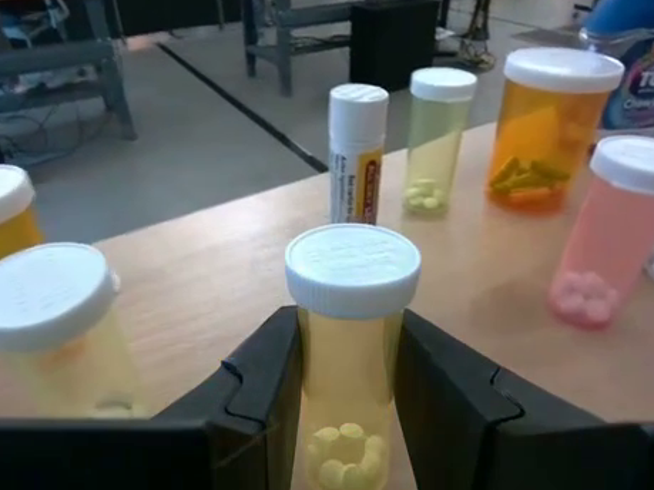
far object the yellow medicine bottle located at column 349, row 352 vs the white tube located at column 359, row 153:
the white tube
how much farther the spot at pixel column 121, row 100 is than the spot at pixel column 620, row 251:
2475 mm
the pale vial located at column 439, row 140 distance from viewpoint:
207 mm
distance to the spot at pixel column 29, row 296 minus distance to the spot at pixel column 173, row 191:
-2116 mm
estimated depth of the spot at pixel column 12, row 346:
85 mm
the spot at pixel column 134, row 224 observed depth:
1985 mm
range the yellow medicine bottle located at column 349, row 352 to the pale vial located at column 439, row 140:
141 mm
